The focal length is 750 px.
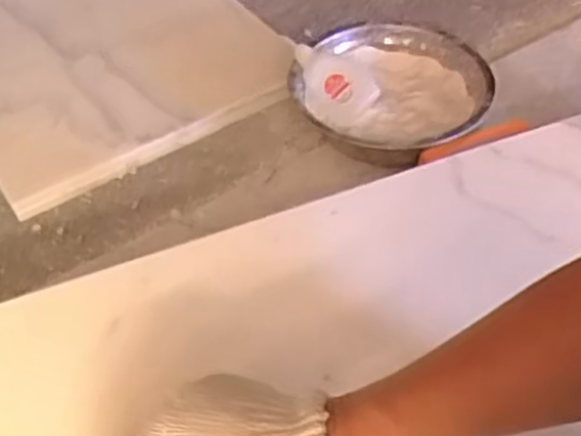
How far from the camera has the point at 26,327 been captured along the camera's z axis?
0.460m

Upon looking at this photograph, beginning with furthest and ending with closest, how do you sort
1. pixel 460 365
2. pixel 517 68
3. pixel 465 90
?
pixel 517 68 > pixel 465 90 > pixel 460 365

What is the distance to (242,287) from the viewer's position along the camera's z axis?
0.508 m

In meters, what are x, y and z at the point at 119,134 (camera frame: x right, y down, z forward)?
(-0.149, -0.072, 0.650)

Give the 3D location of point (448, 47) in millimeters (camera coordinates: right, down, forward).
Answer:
(137, -148, 668)

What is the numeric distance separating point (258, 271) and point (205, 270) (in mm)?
37

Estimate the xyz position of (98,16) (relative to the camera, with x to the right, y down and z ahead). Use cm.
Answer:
(-19.1, -20.0, 74.7)

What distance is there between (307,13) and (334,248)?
0.344 metres

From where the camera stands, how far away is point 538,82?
0.694 m

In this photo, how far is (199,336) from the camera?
483 millimetres

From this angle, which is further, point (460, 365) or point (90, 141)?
point (90, 141)

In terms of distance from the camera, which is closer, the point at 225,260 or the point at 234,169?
the point at 225,260

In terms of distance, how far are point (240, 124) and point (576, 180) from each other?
28.0 centimetres

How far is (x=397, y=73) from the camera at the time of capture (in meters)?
0.675

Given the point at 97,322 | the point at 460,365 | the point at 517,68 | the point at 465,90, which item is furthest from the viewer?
the point at 517,68

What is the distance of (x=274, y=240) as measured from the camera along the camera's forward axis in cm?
52.7

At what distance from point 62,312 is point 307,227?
0.178 metres

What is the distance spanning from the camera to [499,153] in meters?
0.584

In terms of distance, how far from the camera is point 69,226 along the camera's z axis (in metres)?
0.600

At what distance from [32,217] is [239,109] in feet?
0.668

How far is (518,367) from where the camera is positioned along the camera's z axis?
1.170ft

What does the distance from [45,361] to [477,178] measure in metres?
0.332

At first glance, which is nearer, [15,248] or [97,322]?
[97,322]
